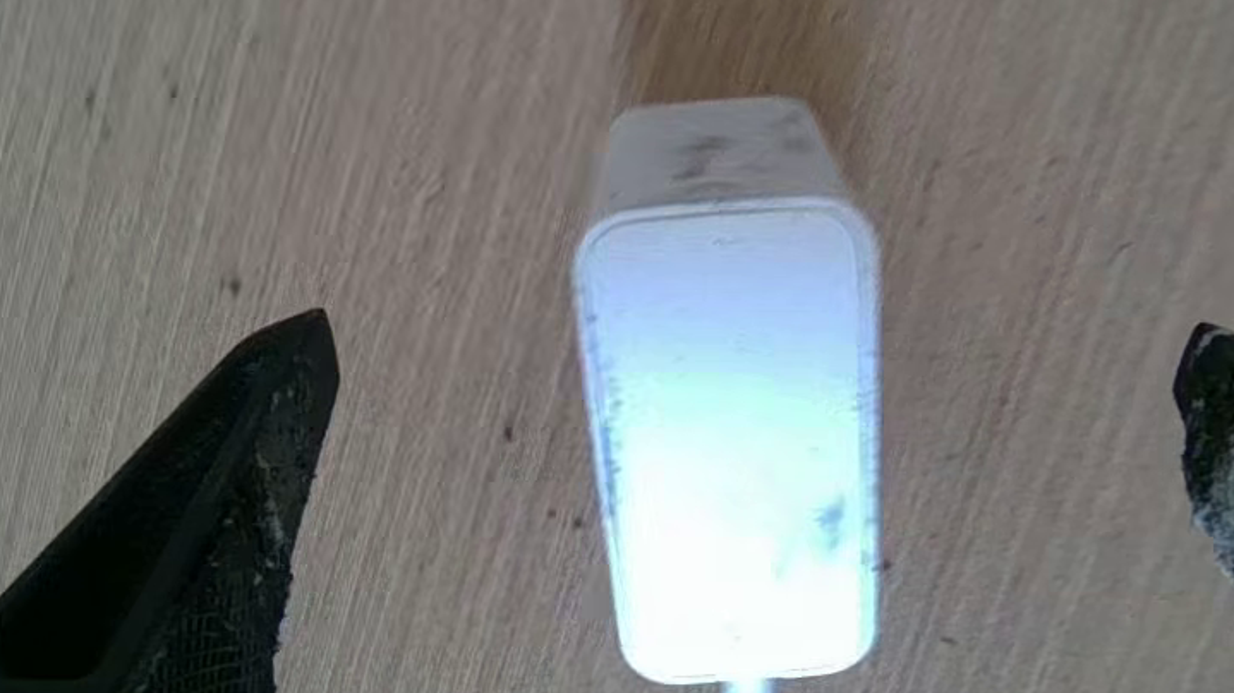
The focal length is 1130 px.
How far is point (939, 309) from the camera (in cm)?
16.0
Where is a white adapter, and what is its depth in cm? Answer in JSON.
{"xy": [733, 438], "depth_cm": 9.7}
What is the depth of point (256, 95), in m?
0.159
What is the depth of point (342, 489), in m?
0.168
